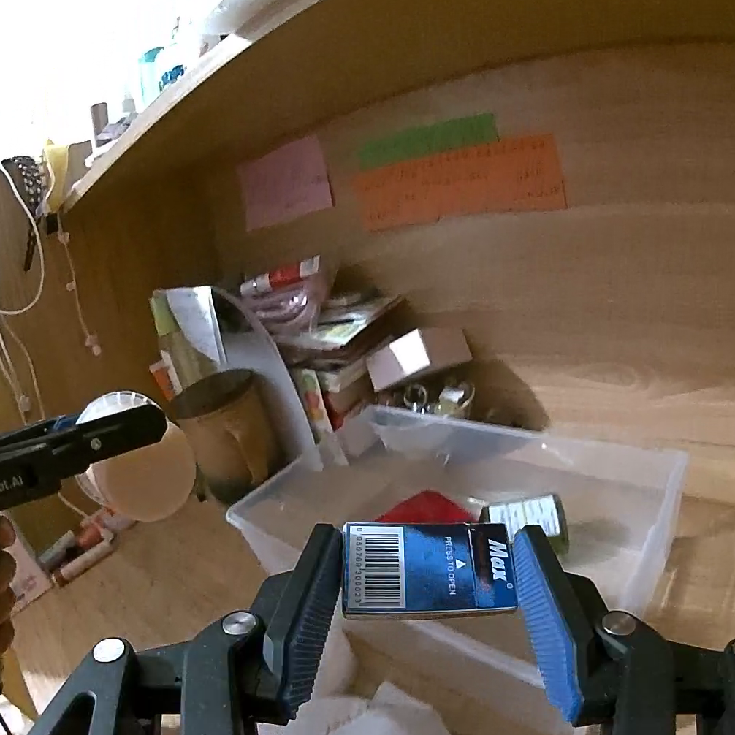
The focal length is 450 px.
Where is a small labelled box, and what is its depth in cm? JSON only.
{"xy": [425, 351], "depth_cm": 38.2}
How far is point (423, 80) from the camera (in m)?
0.30
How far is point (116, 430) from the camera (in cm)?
16.3
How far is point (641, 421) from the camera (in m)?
0.38
